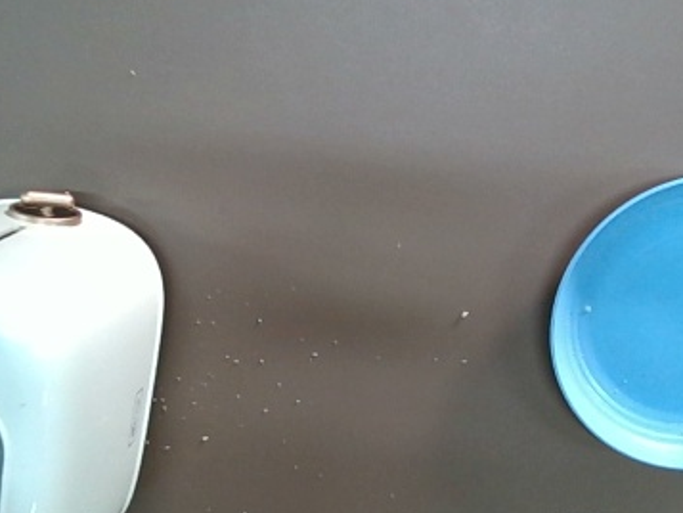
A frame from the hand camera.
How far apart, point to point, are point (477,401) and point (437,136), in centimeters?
18.1 centimeters.

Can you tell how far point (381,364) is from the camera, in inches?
19.7 inches.

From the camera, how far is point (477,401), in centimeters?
50.1 centimeters.

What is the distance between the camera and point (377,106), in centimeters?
45.9 centimeters.

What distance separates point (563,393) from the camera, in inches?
18.5 inches.

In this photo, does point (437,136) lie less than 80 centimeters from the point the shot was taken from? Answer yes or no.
Yes.

